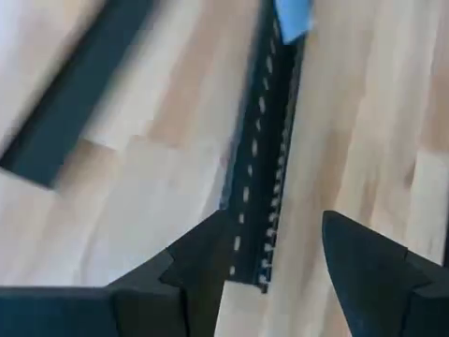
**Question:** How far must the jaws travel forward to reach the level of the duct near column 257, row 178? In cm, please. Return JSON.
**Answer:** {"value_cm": 19.4}

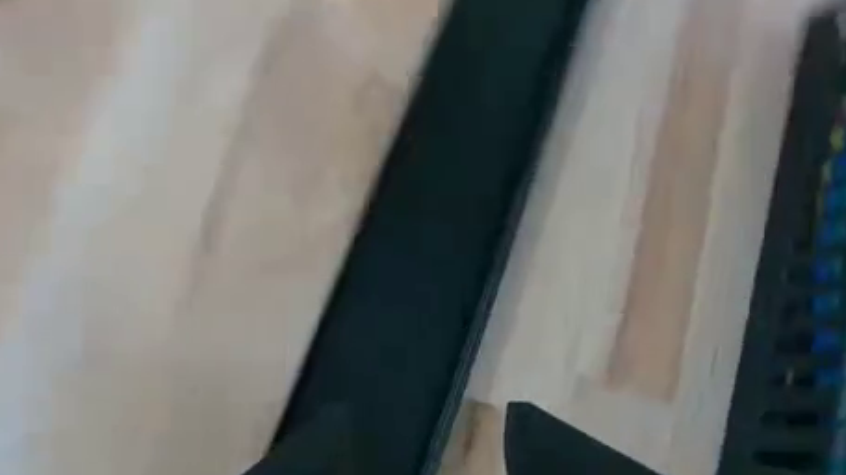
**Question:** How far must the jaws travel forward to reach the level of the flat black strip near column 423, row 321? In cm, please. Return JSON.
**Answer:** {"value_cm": 8.1}

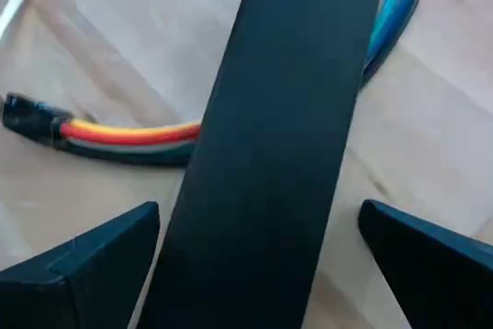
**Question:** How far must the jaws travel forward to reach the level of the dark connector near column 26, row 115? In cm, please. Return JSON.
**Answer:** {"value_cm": 3.5}

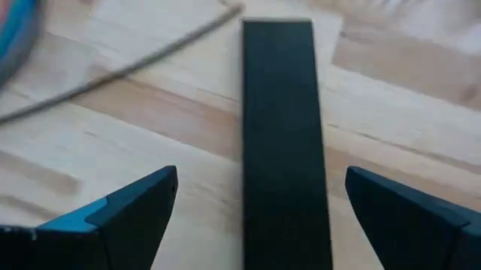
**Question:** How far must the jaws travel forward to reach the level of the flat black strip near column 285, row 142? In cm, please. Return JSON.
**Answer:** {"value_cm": 4.1}

